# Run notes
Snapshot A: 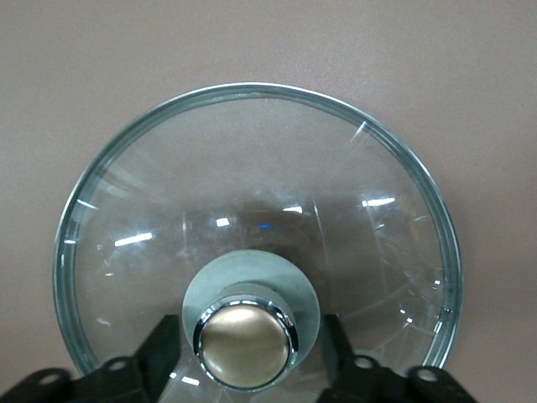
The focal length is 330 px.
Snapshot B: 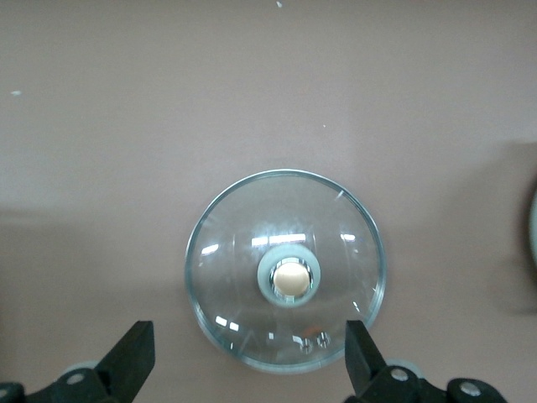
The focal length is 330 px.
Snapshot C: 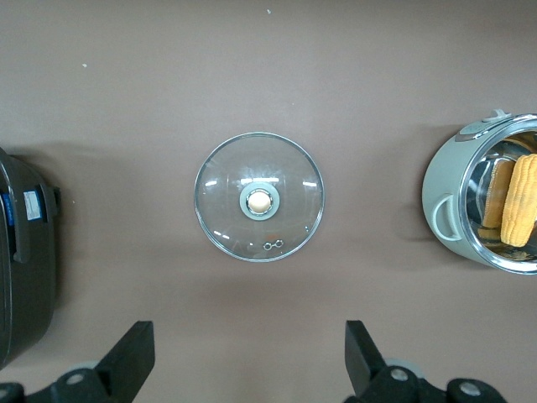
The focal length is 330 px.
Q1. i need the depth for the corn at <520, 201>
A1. about 49.8 cm

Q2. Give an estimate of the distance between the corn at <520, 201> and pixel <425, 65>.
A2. about 28.1 cm

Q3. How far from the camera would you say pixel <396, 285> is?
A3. about 62.7 cm

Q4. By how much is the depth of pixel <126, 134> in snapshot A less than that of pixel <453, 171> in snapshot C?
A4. 31.3 cm

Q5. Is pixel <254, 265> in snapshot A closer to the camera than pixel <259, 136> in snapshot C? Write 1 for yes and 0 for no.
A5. 1

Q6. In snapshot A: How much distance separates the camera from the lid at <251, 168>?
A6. about 19.0 cm

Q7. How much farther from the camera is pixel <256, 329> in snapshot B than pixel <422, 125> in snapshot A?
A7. 20.4 cm

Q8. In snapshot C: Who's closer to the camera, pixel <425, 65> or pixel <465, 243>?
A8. pixel <465, 243>

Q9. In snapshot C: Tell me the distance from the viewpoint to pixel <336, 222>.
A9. about 61.2 cm

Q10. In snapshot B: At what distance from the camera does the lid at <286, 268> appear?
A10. about 33.8 cm

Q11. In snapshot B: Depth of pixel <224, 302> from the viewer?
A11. about 38.7 cm

